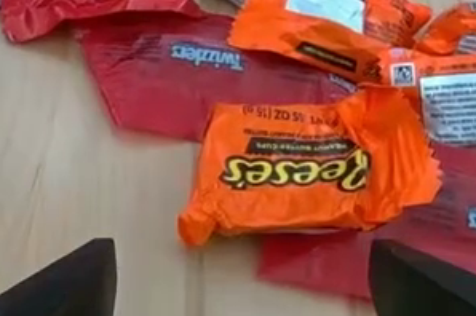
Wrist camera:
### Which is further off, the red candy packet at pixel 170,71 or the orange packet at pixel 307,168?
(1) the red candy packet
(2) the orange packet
(1) the red candy packet

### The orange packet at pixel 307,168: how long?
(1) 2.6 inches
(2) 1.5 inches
(1) 2.6 inches

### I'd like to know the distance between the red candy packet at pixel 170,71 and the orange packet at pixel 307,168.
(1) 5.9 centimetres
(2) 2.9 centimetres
(1) 5.9 centimetres

